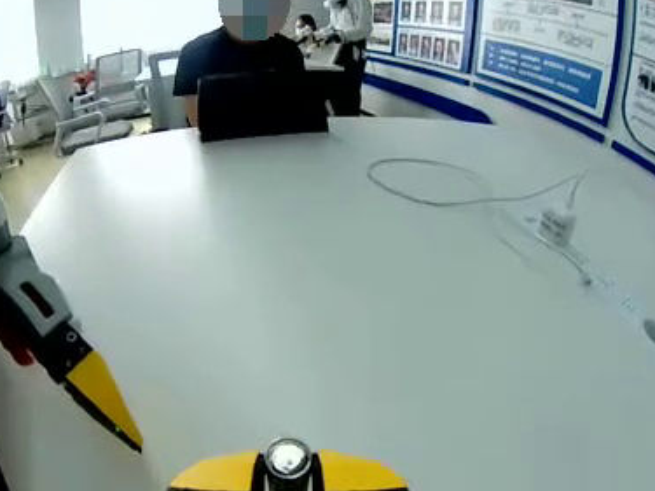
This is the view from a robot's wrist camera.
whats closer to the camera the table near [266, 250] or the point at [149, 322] The point at [149, 322].
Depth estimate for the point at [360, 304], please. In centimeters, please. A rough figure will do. 26 centimeters.
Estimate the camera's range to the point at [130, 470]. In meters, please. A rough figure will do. 0.14 meters.
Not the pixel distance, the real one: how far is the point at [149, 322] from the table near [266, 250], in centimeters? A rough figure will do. 12 centimeters.
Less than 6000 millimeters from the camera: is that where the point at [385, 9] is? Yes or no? Yes.
